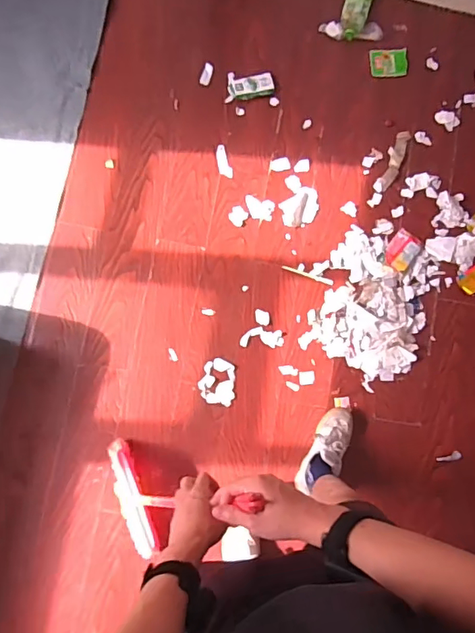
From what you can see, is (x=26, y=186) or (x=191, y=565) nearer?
(x=191, y=565)

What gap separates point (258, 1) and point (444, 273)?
1.087 metres

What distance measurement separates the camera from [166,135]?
1.626m

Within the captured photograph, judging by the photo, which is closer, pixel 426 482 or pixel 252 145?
pixel 426 482

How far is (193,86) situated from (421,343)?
1095 millimetres

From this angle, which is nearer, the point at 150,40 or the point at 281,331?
the point at 281,331

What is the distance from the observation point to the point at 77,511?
1.455 m

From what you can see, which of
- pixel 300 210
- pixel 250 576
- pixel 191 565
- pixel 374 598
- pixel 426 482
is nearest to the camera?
pixel 374 598

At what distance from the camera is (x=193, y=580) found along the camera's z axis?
0.541 m

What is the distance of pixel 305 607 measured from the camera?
1.305 feet

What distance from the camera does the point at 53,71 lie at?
5.418ft

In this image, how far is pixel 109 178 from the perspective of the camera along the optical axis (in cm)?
160.1

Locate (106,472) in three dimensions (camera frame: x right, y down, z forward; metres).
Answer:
(-0.369, 0.458, 1.446)

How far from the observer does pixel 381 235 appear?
1.538 metres

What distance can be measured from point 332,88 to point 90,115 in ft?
2.553

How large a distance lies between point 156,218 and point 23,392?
64.8 cm

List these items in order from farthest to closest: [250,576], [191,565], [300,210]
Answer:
[300,210] → [250,576] → [191,565]

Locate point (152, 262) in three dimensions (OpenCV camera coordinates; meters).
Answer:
(-0.246, -0.156, 1.553)

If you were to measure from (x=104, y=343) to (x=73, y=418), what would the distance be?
0.237 meters

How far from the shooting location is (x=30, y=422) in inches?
59.08

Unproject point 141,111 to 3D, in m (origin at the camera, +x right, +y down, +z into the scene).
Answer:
(-0.287, -0.635, 1.638)

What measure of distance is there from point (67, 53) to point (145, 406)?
111.9cm

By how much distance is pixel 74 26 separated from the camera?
1.668 meters
